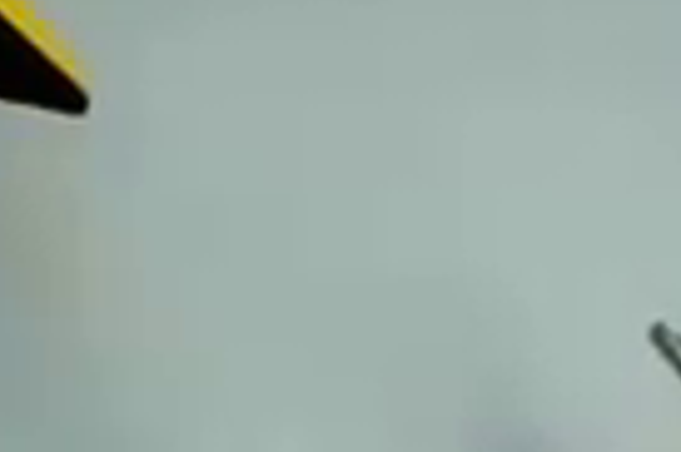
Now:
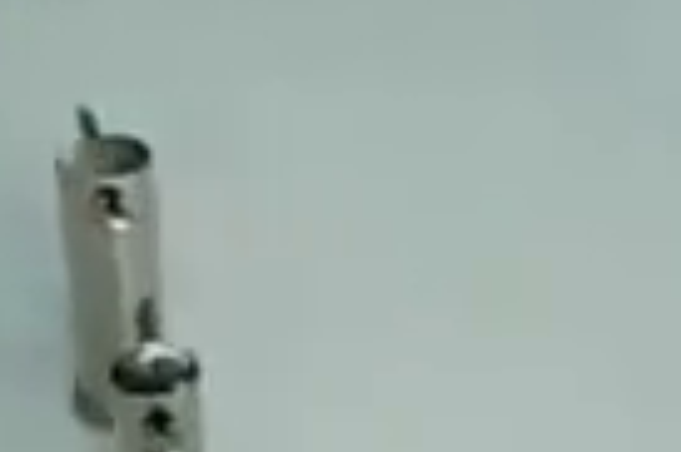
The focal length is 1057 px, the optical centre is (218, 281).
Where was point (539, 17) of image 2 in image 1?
out of view
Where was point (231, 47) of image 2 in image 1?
[548, 117]
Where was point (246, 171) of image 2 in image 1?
[669, 313]
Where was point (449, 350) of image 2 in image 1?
out of view
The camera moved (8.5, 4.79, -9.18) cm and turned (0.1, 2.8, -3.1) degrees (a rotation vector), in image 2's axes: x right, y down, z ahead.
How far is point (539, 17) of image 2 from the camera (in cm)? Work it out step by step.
Match in image 1: out of view, so can't triangulate
Estimated depth ≈ 44.4 cm
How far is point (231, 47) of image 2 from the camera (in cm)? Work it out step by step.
Match in image 1: (548, 117)
Lens distortion: too large to triangulate
Estimated depth ≈ 41.2 cm
